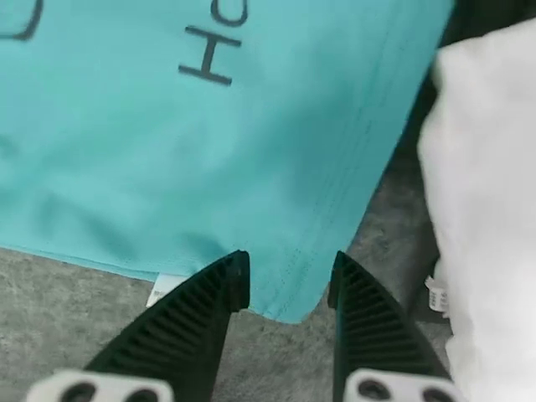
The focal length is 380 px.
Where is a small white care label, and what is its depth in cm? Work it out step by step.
Position in the image: (438, 301)
Edges: (435, 280), (440, 312)
Apparent size = sqrt((440 - 435)^2 + (312 - 280)^2) = 32 px
True size: about 1.4 cm
Depth = focal length * true size / apparent size = 380 * 1.4 / 32 = 16.6 cm
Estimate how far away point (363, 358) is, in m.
0.09
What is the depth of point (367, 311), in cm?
10.0
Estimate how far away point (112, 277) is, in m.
0.18
